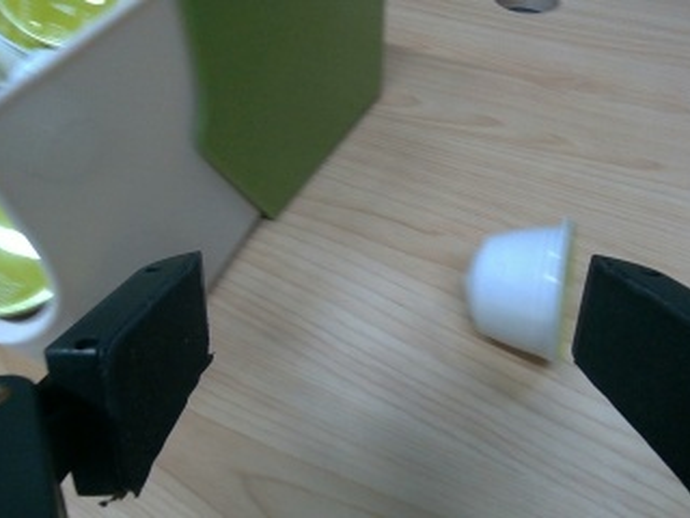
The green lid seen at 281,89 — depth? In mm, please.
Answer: That's 190 mm.
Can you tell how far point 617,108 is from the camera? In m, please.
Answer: It's roughly 0.273 m from the lens.
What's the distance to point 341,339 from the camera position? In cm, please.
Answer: It's about 18.5 cm away.
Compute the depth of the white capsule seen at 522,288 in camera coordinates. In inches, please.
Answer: Estimated at 5.9 in.
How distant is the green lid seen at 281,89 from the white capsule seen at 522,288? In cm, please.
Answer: Around 12.0 cm, point to point.
